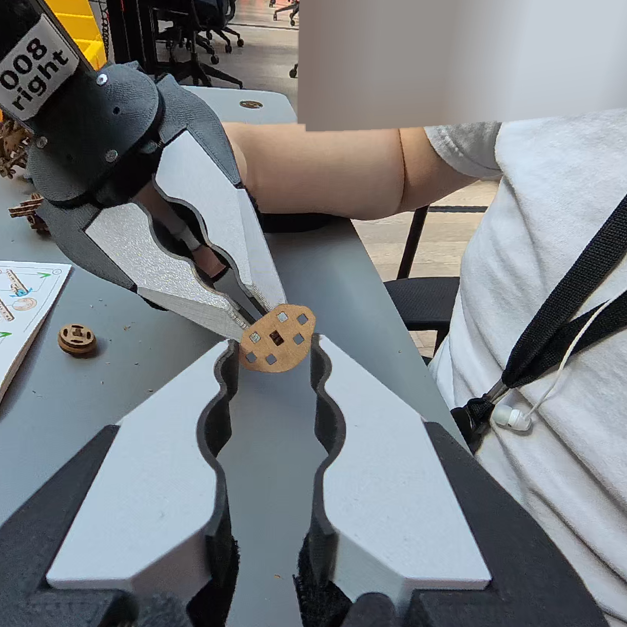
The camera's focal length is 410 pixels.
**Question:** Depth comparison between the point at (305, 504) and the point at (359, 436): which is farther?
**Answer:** point at (305, 504)

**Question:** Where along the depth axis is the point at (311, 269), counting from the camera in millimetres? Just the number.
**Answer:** 356

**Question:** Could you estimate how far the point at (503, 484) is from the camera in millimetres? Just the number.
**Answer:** 253

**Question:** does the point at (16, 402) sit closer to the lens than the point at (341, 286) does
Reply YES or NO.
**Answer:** YES

